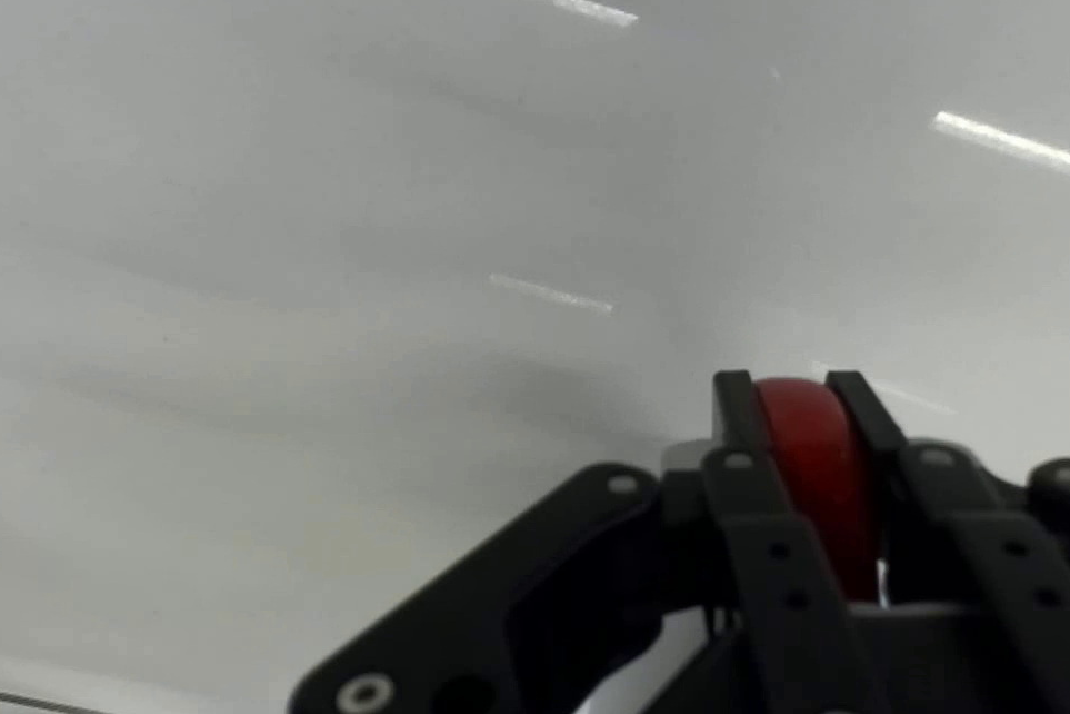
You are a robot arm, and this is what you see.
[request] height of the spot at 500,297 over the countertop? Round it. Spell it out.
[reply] Zero centimetres.
